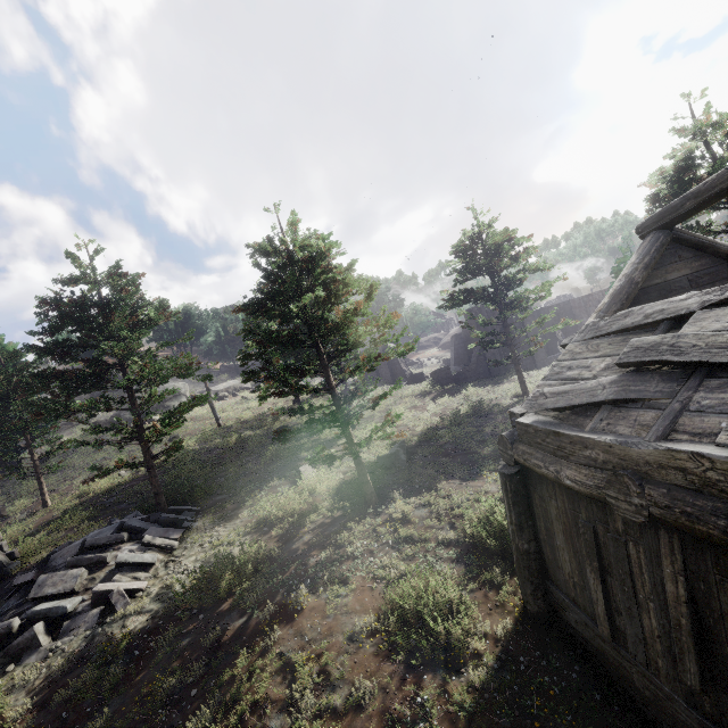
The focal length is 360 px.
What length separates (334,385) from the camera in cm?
1171

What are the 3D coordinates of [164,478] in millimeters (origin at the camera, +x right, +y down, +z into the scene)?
(-10592, 6065, 19312)

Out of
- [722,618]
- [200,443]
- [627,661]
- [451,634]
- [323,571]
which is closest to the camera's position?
[722,618]

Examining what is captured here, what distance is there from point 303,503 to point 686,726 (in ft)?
34.4

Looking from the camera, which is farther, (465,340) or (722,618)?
(465,340)

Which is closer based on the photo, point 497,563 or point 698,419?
point 698,419

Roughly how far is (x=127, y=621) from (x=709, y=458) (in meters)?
12.1

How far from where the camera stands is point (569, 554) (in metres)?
5.49

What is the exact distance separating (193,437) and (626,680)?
27721 millimetres

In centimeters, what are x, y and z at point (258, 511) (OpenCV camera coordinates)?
(-383, 536, 1325)

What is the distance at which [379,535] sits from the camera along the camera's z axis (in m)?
9.85

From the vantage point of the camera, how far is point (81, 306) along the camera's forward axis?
13516mm

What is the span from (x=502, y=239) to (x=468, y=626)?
1950 centimetres

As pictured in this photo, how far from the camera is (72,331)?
1314cm

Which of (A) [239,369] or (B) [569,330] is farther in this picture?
(A) [239,369]

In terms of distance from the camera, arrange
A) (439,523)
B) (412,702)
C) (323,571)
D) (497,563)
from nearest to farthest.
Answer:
1. (412,702)
2. (497,563)
3. (323,571)
4. (439,523)

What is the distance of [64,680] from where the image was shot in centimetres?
793

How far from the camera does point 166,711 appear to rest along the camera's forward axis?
640 cm

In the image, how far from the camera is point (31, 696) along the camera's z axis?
7895 millimetres

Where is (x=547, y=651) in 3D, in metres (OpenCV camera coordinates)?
(2.96, 4.62, 5.86)

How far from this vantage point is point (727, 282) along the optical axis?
24.3 feet

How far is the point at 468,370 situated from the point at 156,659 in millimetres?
26216

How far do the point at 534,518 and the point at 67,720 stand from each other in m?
9.44
